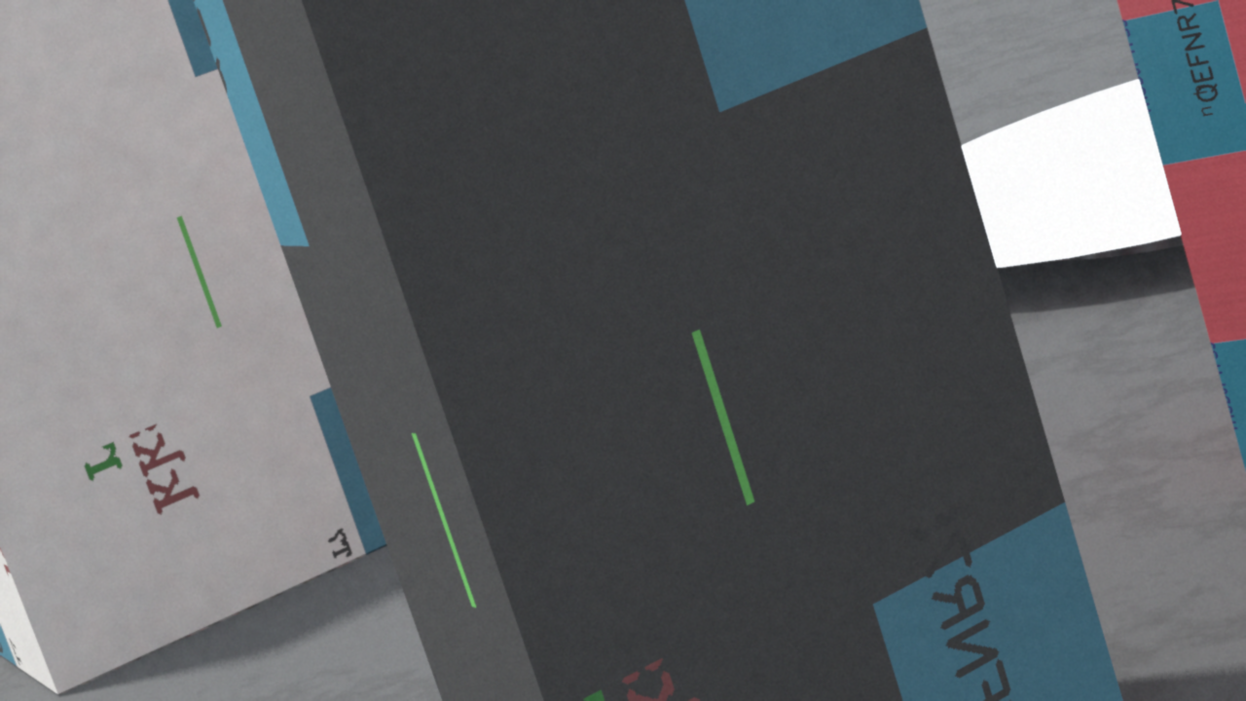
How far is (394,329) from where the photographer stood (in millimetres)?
355

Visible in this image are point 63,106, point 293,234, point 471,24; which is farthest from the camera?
point 63,106

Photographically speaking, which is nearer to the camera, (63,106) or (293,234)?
(293,234)

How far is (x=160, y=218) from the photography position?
0.634m

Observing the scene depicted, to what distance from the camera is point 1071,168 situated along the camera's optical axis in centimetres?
83.1

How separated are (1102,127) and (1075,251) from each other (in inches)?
7.31

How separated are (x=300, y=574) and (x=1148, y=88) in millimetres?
276

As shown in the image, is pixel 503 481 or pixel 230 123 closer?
pixel 503 481

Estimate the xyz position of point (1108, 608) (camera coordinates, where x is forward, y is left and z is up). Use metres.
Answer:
(0.469, -0.090, -0.048)

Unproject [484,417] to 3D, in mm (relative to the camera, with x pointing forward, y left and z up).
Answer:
(354, 19, -9)

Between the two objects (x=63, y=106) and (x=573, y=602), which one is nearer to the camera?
(x=573, y=602)

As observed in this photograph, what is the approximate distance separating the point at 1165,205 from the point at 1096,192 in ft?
0.158

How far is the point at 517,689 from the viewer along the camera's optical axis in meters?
0.368

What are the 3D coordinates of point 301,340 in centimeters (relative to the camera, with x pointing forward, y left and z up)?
(65.3, 8.3, 0.3)

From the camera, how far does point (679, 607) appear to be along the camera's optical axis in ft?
1.216

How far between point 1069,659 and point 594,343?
0.102 meters

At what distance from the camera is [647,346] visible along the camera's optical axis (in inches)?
14.41

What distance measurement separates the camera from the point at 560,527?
36.0 centimetres

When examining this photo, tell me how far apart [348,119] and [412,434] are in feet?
0.162

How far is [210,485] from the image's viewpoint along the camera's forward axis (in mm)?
644

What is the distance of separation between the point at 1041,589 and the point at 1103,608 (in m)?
0.071

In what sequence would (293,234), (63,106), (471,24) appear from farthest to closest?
(63,106) > (293,234) > (471,24)

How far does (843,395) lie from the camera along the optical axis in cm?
38.3
